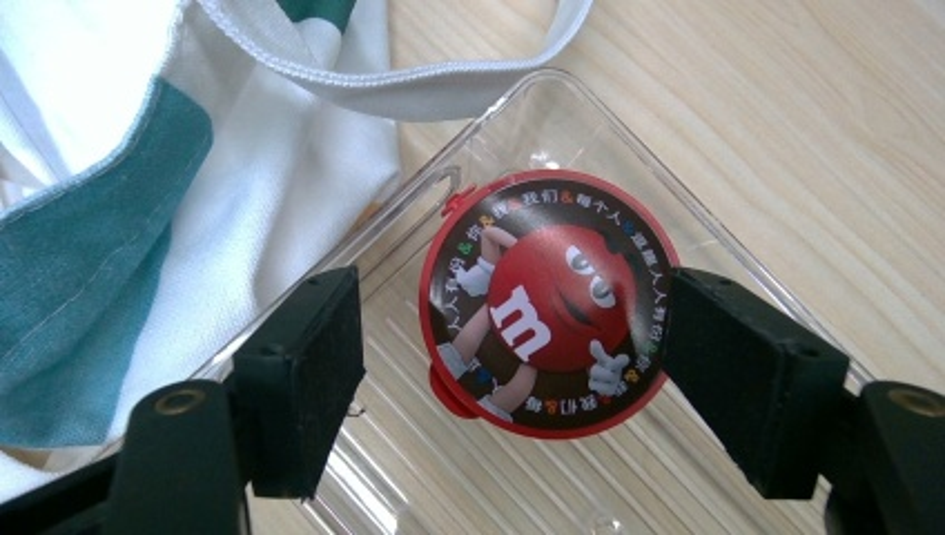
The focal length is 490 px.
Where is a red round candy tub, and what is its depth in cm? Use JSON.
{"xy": [547, 302], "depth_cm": 11.1}
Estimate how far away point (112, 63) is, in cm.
20.0
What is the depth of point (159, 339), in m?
0.129
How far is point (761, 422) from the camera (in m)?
0.071
